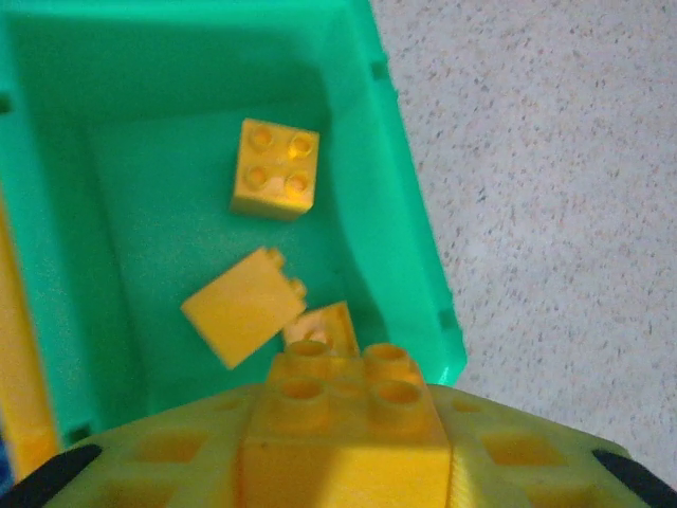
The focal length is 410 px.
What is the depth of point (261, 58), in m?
0.161
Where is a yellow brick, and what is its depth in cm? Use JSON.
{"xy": [276, 171], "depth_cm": 16.5}
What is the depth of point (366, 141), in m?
0.150
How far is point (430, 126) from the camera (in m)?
0.238
